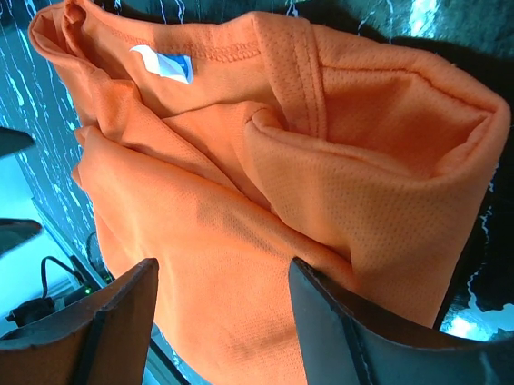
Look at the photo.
aligned with the little white tag at (161, 62) within 4 cm?
Answer: no
how much further does the gripper need to advance to be level with the little white tag at (161, 62)
(Unit: centimetres) Number only.
Answer: 6.4
